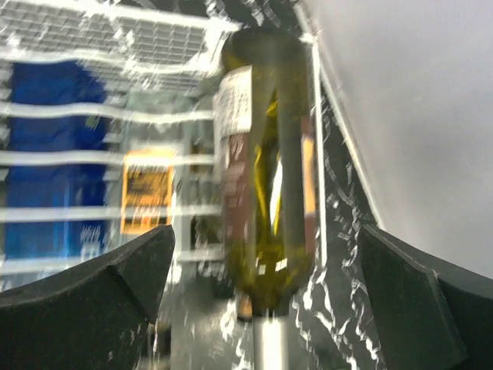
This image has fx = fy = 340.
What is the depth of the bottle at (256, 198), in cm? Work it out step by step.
Actual size ≈ 6.9 cm
Opposite edges: (222, 201), (314, 195)
Size in pixels = √((314 − 222)² + (201 − 195)²) = 92 px
Depth = focal length × actual size ÷ size in pixels = 340 × 6.9 ÷ 92 = 25.5 cm
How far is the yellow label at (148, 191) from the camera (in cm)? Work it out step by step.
Actual size ≈ 4.7 cm
Opposite edges: (122, 190), (172, 193)
Size in pixels = √((172 − 122)² + (193 − 190)²) = 50 px
Depth = focal length × actual size ÷ size in pixels = 340 × 4.7 ÷ 50 = 32.0 cm
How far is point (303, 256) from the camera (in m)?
0.252
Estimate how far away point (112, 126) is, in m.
0.336
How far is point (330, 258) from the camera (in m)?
0.445
